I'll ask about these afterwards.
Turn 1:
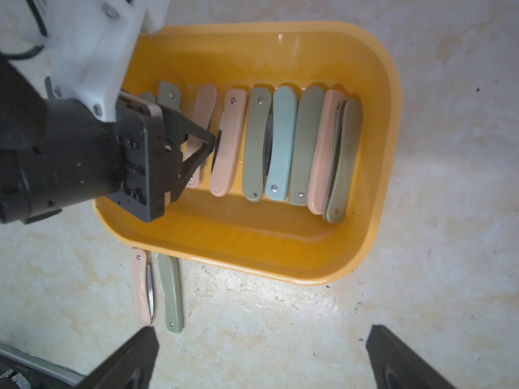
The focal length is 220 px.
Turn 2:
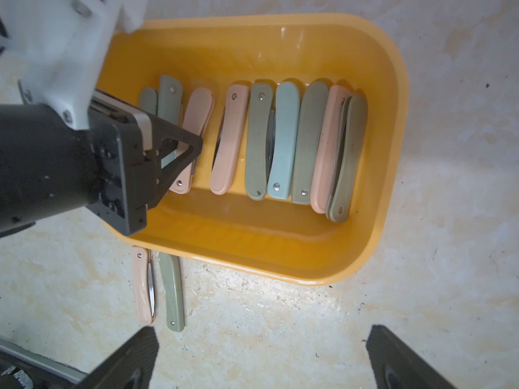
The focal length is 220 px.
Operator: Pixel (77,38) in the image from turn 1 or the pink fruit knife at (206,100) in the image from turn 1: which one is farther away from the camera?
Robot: the pink fruit knife at (206,100) in the image from turn 1
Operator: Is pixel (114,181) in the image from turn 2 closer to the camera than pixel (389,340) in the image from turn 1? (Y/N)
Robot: N
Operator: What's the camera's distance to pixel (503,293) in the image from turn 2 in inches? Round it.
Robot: around 7 inches
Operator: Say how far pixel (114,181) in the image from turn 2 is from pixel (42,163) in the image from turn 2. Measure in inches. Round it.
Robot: around 1 inch
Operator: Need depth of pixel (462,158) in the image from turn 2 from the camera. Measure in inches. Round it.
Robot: around 7 inches
